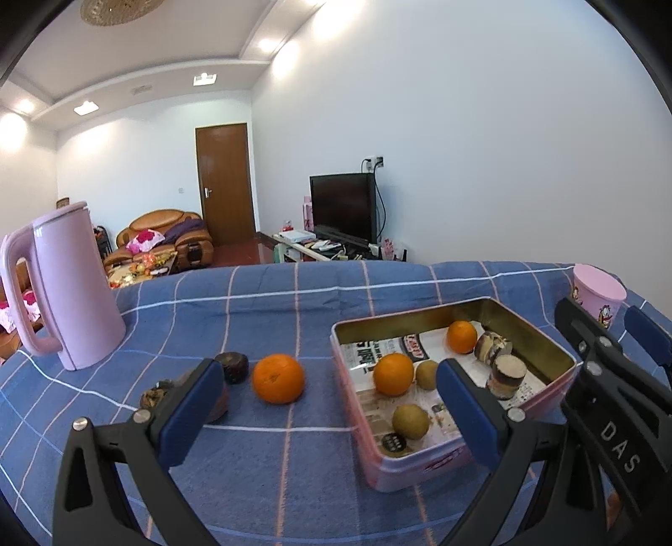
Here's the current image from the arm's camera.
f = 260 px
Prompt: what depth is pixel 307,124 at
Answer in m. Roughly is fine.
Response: 2.14 m

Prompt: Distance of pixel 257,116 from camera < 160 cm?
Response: No

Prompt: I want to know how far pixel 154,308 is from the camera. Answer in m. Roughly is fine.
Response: 0.32 m

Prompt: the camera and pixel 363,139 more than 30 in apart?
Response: Yes

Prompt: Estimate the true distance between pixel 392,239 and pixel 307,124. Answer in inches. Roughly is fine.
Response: 60 in

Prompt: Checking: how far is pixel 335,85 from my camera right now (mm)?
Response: 1623 mm

